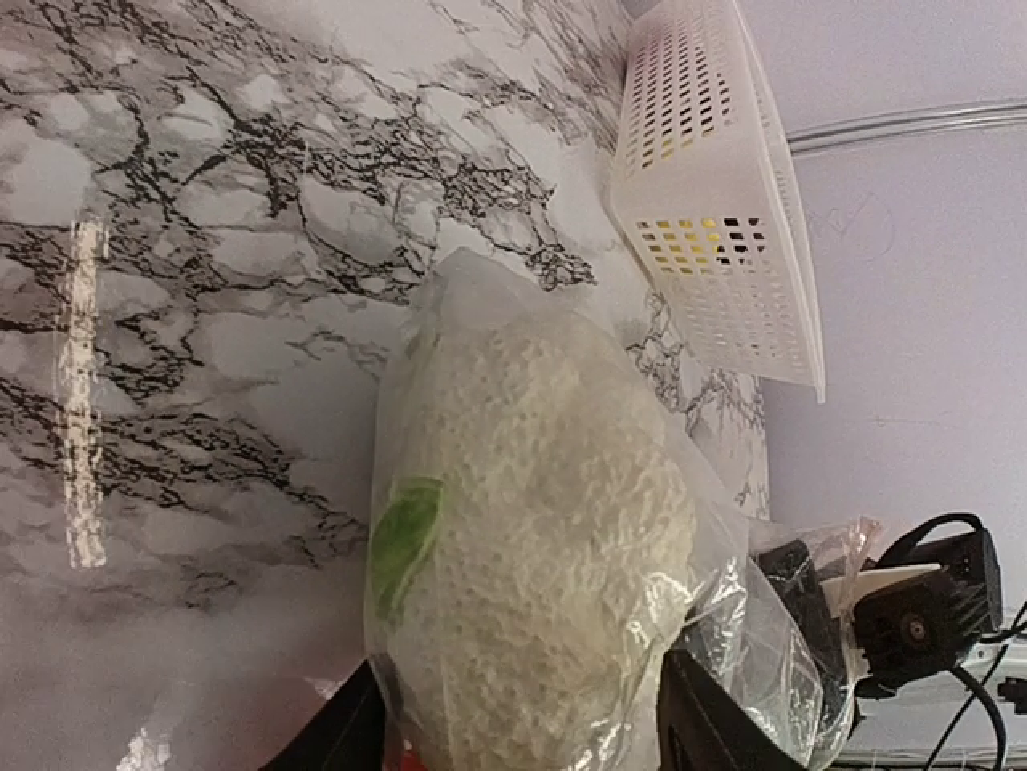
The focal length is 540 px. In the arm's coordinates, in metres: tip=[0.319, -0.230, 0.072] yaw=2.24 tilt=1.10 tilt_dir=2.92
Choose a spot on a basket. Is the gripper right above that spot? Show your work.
Basket: pixel (703, 191)
Going straight down, the gripper lands at: (529, 677)
Offset right in the picture ≈ 0.169 m
Offset up in the picture ≈ 0.184 m
Picture right, in the arm's axes = (cos(yaw), sin(yaw)) = (cos(2.24), sin(2.24)) = (-0.620, 0.784)
Picture up, in the arm's axes = (-sin(yaw), cos(yaw)) = (-0.784, -0.620)
Move = offset right × picture right + offset up × picture up = 0.169 × (-0.620, 0.784) + 0.184 × (-0.784, -0.620) = (-0.249, 0.018) m
New position = tip + move = (0.319, -0.230) + (-0.249, 0.018) = (0.070, -0.212) m
Length of the move = √((-0.249)² + 0.018²) = 0.250 m
Lined up (within 0.02 m)? 0.250 ≥ 0.02, so no
